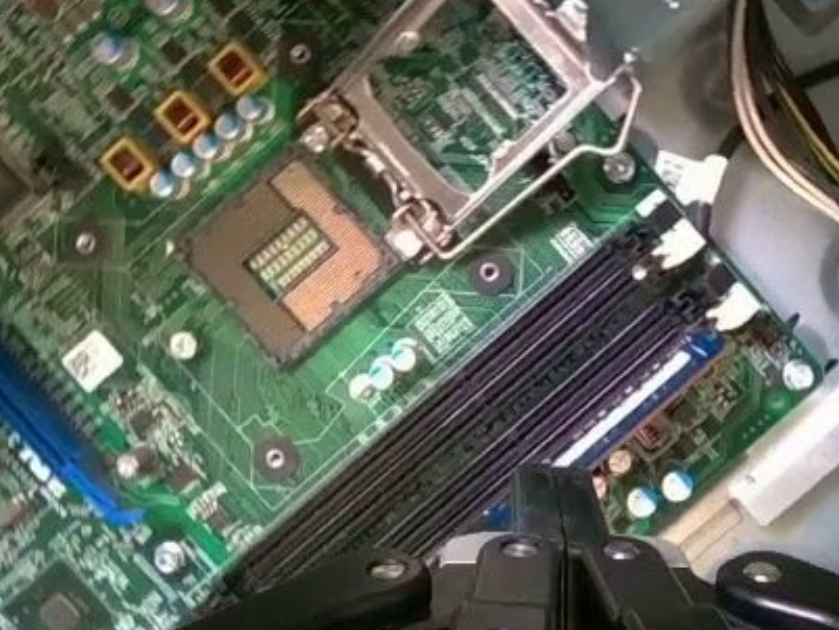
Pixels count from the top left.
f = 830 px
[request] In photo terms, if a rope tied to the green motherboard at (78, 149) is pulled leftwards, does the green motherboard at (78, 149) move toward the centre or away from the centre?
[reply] Away from the centre
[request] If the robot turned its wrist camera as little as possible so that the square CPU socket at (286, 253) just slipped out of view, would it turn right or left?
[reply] Right
